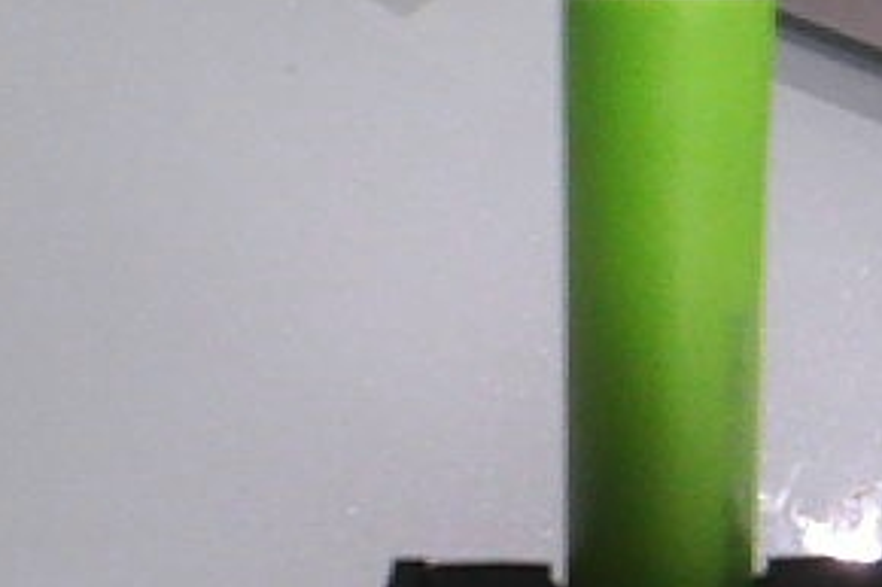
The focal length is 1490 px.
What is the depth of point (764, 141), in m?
0.102
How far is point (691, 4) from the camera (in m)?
0.095
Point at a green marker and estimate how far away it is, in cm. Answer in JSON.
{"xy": [667, 89], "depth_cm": 9.6}
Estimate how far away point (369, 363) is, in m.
0.328
